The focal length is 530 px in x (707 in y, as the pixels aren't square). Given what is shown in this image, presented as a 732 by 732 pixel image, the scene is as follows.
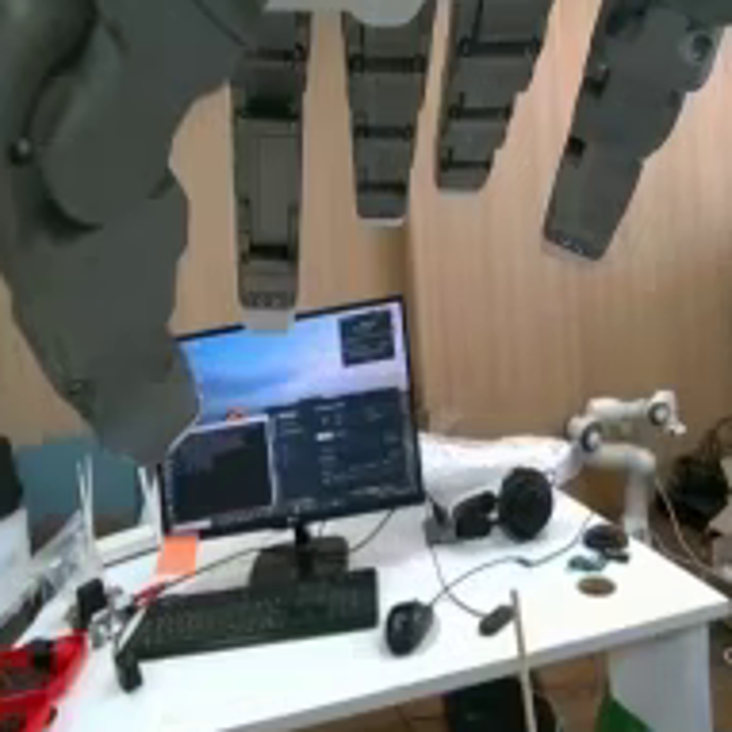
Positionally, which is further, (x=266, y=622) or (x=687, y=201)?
(x=687, y=201)

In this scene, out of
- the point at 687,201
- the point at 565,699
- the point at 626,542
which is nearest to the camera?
the point at 626,542

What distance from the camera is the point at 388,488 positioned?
1050 millimetres

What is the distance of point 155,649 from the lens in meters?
0.849

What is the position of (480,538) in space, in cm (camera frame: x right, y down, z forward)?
(23.3, 26.4, 106.5)

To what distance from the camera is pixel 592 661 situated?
74.47 inches

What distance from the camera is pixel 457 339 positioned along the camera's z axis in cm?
263.8

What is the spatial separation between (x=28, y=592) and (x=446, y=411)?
1833 millimetres

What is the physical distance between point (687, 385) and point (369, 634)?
9.162ft

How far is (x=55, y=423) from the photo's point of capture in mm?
2667

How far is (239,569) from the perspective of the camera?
1.099 meters

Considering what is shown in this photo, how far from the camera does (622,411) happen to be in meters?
2.590

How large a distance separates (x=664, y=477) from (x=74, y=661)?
3024mm

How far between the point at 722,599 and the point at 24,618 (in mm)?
1339

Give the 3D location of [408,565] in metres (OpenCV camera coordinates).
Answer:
(0.082, 0.295, 1.024)

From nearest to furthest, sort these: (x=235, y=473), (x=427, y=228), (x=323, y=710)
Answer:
(x=323, y=710) → (x=235, y=473) → (x=427, y=228)

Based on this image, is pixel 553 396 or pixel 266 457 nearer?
pixel 266 457

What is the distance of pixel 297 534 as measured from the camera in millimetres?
1124

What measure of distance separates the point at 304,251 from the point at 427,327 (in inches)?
28.29

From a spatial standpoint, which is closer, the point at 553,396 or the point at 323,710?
the point at 323,710

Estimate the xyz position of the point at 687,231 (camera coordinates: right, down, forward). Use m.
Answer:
(1.751, -0.549, 2.889)

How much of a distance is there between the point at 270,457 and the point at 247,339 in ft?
0.624

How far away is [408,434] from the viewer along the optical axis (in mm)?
1056
